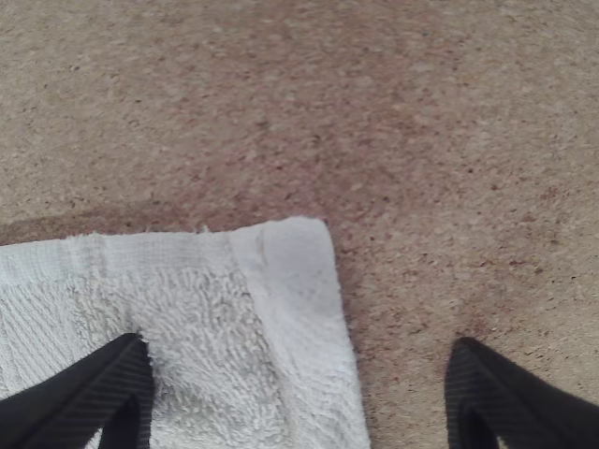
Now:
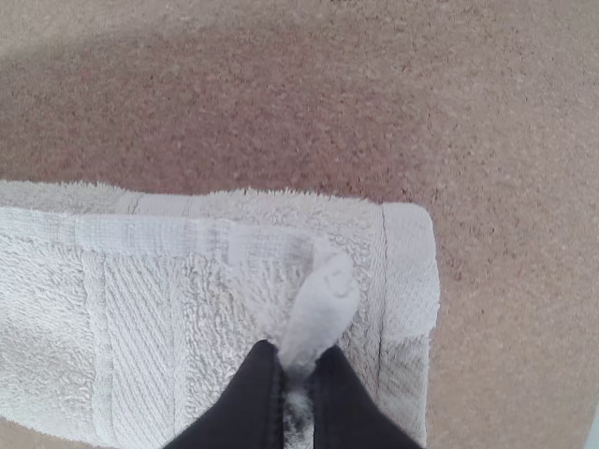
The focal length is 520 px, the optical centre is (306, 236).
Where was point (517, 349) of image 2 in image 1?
out of view
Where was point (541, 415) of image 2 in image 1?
out of view
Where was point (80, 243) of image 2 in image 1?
out of view
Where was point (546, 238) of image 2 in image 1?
out of view
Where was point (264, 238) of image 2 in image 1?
moved
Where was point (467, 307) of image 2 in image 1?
out of view
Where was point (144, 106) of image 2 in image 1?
out of view
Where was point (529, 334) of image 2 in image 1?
out of view
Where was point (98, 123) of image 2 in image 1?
out of view
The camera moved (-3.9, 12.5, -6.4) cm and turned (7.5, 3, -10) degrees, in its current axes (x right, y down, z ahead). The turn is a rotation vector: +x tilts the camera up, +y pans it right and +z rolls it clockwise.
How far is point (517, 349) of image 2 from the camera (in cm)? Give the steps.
Same point in image 1: out of view, so can't triangulate
Estimated depth ≈ 17.5 cm
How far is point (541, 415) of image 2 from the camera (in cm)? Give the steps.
Same point in image 1: out of view, so can't triangulate
Estimated depth ≈ 17.8 cm
